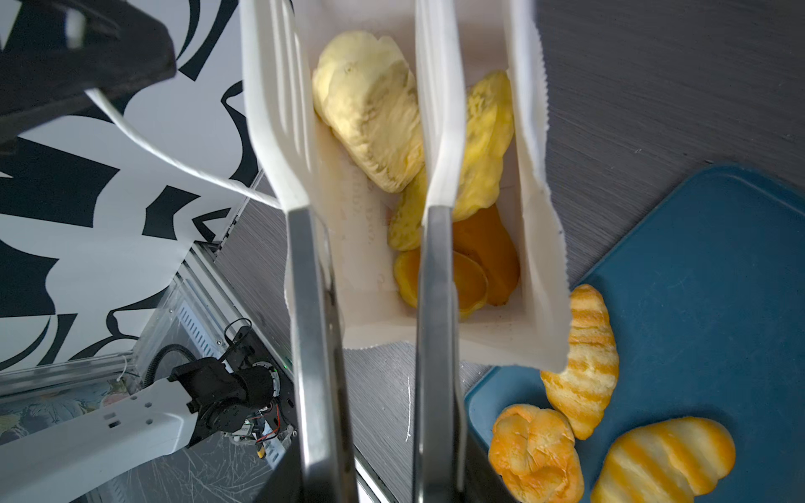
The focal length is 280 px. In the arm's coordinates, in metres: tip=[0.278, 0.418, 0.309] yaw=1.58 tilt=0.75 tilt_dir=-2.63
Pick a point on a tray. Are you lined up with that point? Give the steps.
Tray: at (700, 281)
Going straight down, the gripper lands at: (476, 335)
Gap right in the picture ≈ 0.214 m
Gap up in the picture ≈ 0.055 m
Picture right, in the arm's axes = (cos(yaw), sin(yaw)) = (cos(1.58), sin(1.58)) = (-0.009, 1.000)
Picture up, in the arm's axes = (-sin(yaw), cos(yaw)) = (-1.000, -0.009)
Move = gap right × picture right + gap up × picture up = 0.214 × (-0.009, 1.000) + 0.055 × (-1.000, -0.009) = (-0.057, 0.214) m
Goal = tip + move = (0.278, 0.418) + (-0.057, 0.214) = (0.221, 0.632) m
Length of the move = √((-0.057)² + 0.214²) = 0.221 m
Lined up (within 0.02 m)? 0.221 ≥ 0.02, so no
